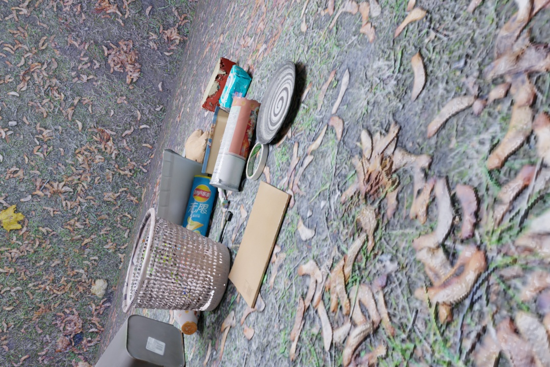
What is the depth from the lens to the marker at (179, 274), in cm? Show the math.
Edge pixels: (179, 244), (179, 288)
Physical span across the line of sight ≈ 11.8 cm
Apparent span = 288 - 244 = 44 px
Focal length ≈ 470 px
Depth = focal length × physical span / apparent span = 470 × 11.8 / 44 = 126.0 cm
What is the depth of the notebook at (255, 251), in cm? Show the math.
Edge pixels: (276, 187), (241, 295)
Physical span across the line of sight ≈ 21.3 cm
Apparent span = √((276 - 241)² + (295 - 187)²) = 114 px
Depth = focal length × physical span / apparent span = 470 × 21.3 / 114 = 87.8 cm
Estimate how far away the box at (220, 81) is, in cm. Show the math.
Edge pixels: (227, 58), (206, 109)
Physical span across the line of sight ≈ 17.6 cm
Apparent span = √((227 - 206)² + (109 - 58)²) = 55 px
Depth = focal length × physical span / apparent span = 470 × 17.6 / 55 = 150.4 cm
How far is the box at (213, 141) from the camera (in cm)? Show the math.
Edge pixels: (222, 109), (205, 174)
Physical span across the line of sight ≈ 17.4 cm
Apparent span = √((222 - 205)² + (174 - 109)²) = 67 px
Depth = focal length × physical span / apparent span = 470 × 17.4 / 67 = 122.1 cm
